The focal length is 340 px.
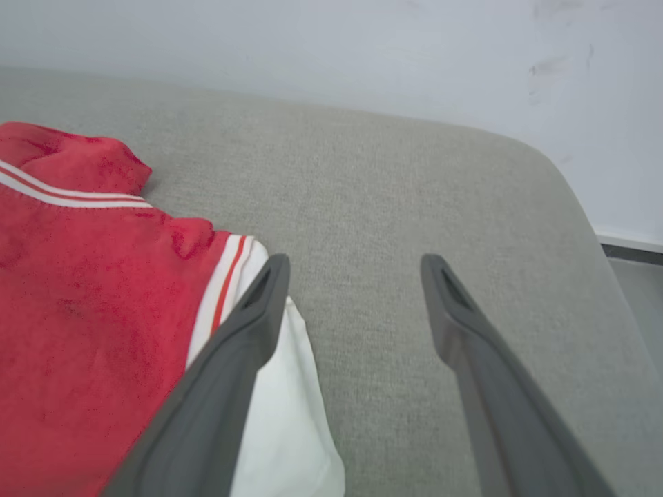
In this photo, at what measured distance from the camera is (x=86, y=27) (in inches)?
19.91

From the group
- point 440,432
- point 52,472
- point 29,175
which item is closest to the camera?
point 52,472

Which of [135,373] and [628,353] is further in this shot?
[628,353]

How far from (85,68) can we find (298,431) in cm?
67.3

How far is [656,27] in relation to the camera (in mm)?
383

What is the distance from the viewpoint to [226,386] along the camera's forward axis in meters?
0.068

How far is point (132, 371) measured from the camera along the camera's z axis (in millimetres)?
159

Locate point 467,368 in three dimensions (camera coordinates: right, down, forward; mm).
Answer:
(31, 27, 74)

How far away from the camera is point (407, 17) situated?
1.419 ft

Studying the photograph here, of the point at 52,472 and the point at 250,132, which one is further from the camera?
the point at 250,132

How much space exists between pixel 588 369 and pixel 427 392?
0.356ft

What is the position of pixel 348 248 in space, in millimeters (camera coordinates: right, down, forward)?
(12, 0, 244)

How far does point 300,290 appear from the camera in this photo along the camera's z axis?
0.220 metres

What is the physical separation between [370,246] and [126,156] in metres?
0.183

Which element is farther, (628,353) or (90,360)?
(628,353)

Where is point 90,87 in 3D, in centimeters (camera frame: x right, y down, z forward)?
(-25.8, -17.3, 36.1)

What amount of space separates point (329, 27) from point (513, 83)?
0.912 ft

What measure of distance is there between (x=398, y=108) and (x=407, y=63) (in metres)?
0.070

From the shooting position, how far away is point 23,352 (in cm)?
14.4

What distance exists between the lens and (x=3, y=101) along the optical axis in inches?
13.00

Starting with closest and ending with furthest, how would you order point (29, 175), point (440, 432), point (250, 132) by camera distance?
point (440, 432)
point (29, 175)
point (250, 132)

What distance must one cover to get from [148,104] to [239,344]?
0.354m

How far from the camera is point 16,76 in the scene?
371mm
